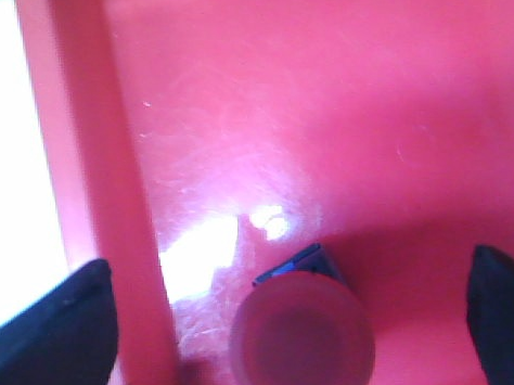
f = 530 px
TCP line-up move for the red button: 0 cm to the right, then 2 cm down
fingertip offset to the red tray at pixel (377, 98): 3 cm to the right, then 2 cm up, then 11 cm forward
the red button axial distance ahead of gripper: 1 cm
